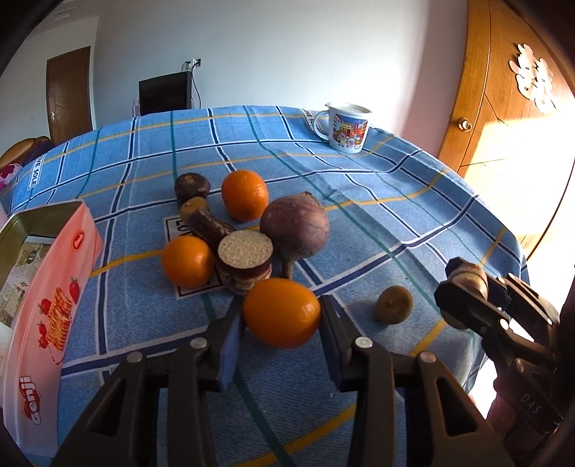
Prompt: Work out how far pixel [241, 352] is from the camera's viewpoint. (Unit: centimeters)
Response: Estimated at 11.2 cm.

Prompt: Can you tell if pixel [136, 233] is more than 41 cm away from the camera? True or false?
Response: False.

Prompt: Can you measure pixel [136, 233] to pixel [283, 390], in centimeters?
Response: They're about 17.3 cm apart.

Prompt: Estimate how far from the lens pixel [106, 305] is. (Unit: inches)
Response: It's roughly 4.4 in from the lens.

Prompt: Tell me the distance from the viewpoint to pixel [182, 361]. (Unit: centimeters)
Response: Looks like 6.4 cm.

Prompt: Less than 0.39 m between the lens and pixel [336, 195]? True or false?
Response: True.

